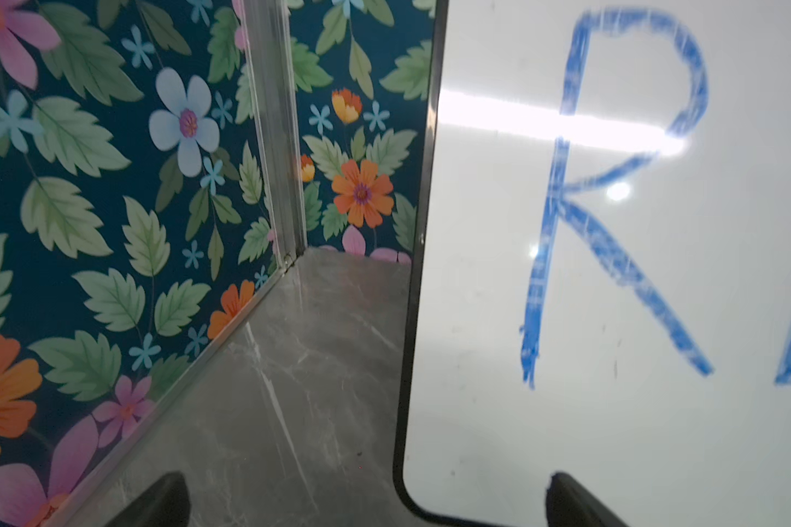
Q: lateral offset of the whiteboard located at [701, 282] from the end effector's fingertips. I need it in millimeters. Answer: Right 142 mm.
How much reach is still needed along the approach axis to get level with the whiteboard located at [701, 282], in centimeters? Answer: 7.9 cm.
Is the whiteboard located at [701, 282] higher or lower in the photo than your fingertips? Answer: Higher.
